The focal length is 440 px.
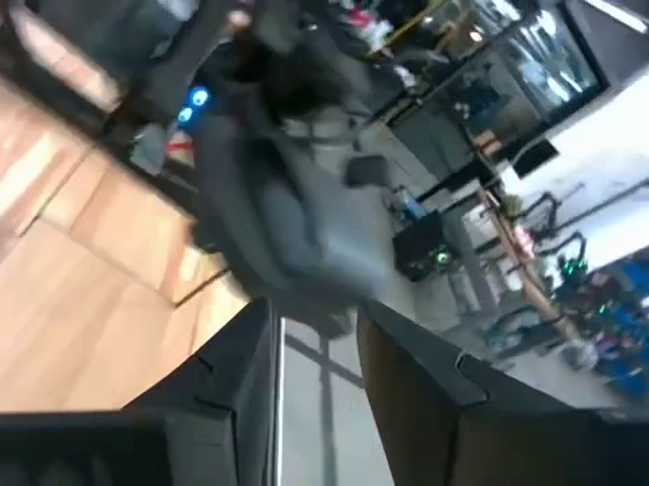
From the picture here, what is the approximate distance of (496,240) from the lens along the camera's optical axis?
418.6cm

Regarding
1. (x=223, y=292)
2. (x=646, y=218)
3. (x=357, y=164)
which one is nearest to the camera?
(x=357, y=164)

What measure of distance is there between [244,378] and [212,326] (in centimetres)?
62.9

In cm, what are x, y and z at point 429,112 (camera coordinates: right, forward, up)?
(119.1, 518.3, 150.3)

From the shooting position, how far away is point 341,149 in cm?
38.2

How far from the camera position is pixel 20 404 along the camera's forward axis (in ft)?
1.21

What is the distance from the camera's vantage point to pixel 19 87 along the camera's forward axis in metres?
0.60

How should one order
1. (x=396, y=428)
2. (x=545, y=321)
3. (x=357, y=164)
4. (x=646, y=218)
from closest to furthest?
(x=396, y=428) < (x=357, y=164) < (x=545, y=321) < (x=646, y=218)

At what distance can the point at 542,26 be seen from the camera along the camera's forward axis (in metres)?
4.67

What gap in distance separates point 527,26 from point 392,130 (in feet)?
5.52

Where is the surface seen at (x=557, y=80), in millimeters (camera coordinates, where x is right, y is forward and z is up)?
(2463, 4881, 1733)

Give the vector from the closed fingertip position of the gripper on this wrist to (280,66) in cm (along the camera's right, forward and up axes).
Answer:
(-3.8, 26.2, 16.8)

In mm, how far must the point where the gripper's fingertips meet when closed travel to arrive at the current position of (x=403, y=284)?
3825

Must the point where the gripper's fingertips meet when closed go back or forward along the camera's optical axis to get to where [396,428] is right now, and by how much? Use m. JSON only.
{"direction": "back", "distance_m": 0.025}

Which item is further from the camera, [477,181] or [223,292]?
[477,181]

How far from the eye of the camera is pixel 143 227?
66.0cm

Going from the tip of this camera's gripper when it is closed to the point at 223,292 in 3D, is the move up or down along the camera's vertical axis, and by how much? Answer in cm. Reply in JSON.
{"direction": "down", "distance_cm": 6.4}

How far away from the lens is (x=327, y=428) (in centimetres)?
222.1

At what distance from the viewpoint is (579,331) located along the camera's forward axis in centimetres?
373.5

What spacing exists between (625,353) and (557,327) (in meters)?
1.88

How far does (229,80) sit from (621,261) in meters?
4.79

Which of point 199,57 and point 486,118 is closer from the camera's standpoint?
point 199,57

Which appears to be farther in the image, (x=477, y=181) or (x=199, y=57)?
(x=477, y=181)

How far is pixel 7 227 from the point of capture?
486 millimetres

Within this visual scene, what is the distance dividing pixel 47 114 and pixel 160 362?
0.42 meters

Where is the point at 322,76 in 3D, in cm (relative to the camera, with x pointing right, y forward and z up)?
(-0.2, 35.6, 13.5)

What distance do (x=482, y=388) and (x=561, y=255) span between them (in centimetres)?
454.8
